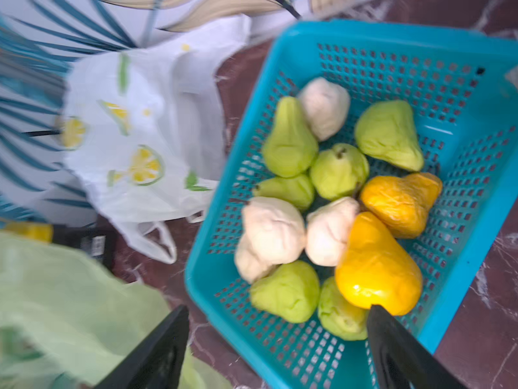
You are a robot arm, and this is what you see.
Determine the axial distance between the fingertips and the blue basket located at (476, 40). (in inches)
6.0 inches forward.
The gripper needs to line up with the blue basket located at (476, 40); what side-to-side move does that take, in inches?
It comes to 6.5 inches to the right.
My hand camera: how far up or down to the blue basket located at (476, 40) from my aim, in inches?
4.4 inches up.
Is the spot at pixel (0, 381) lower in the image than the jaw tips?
Yes.
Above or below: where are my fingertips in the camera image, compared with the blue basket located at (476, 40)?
In the camera image, the fingertips are below the blue basket located at (476, 40).
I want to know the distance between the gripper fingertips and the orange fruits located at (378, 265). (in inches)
Around 5.2 inches to the orange fruits located at (378, 265).
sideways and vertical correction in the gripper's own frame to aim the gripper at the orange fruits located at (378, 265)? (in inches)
Aligning the claw with the orange fruits located at (378, 265) in the tool frame takes 3.5 inches to the right and 2.1 inches down.
